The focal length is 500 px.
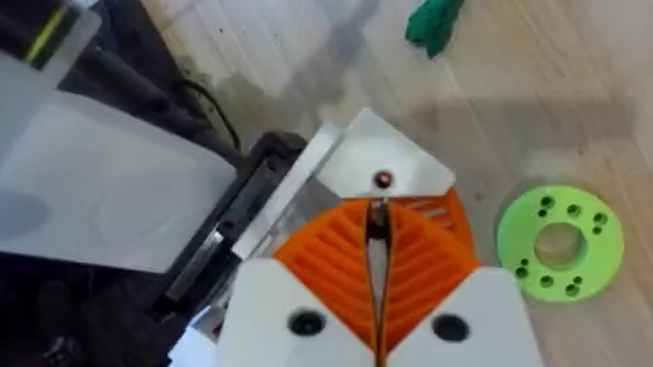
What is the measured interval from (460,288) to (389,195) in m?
0.077

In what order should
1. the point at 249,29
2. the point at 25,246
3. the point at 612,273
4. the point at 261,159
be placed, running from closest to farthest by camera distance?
the point at 25,246
the point at 261,159
the point at 612,273
the point at 249,29

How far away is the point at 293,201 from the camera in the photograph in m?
0.221

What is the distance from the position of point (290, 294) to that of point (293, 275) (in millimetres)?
10

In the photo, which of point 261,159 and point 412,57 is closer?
point 261,159

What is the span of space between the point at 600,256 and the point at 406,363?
292mm

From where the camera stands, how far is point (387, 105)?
0.391 meters

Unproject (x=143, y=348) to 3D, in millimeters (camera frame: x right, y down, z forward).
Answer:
(-554, 504, 1559)

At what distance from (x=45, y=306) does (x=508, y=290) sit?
1769 millimetres

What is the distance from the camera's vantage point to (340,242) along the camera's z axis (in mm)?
171

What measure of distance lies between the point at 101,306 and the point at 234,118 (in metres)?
1.370

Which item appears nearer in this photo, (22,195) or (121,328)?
(22,195)

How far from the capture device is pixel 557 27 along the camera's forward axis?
0.352 m

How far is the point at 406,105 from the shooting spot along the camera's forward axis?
388mm

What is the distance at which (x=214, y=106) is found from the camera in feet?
1.401

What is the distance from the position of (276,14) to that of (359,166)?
0.747 feet

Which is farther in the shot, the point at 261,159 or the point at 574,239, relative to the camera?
the point at 574,239

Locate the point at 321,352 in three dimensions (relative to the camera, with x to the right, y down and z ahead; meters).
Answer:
(-0.001, 0.043, 0.126)

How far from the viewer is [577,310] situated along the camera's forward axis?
14.90 inches

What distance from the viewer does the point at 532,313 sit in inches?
15.24

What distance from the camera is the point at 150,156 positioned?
19.3 centimetres

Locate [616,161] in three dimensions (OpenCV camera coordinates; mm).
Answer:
(216, -17, 355)

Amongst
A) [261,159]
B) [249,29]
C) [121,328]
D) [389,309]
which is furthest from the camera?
[121,328]
